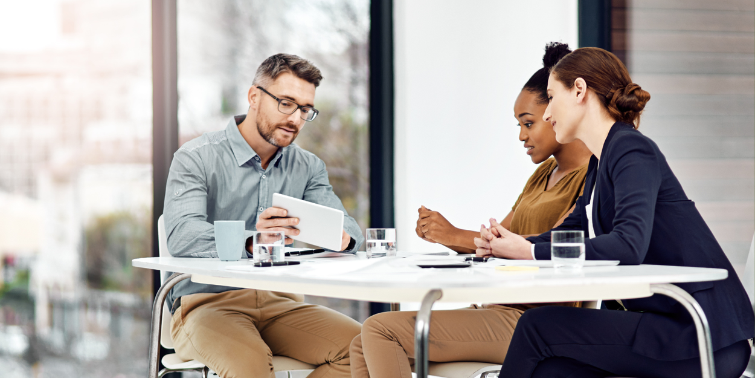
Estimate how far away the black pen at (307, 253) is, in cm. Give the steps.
Edges: (284, 254), (325, 250)
True size across the view ~ 11.6 cm
Size in the image = sqrt((325 - 284)**2 + (254 - 250)**2) = 41 px
Focal length ~ 1740 px
Distance = focal length * true size / size in the image = 1740 * 11.6 / 41 = 492.3 cm
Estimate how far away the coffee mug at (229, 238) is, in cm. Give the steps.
Edges: (229, 220), (229, 260)
True size across the view ~ 10.9 cm
Size in the image = 260 - 220 = 40 px
Distance = focal length * true size / size in the image = 1740 * 10.9 / 40 = 474.1 cm
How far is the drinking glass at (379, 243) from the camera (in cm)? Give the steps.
Edges: (365, 243), (396, 243)
True size across the view ~ 8.6 cm
Size in the image = 396 - 365 = 31 px
Distance = focal length * true size / size in the image = 1740 * 8.6 / 31 = 482.7 cm
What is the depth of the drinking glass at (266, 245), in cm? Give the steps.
Edges: (252, 246), (284, 246)
True size across the view ~ 8.5 cm
Size in the image = 284 - 252 = 32 px
Distance = focal length * true size / size in the image = 1740 * 8.5 / 32 = 462.2 cm
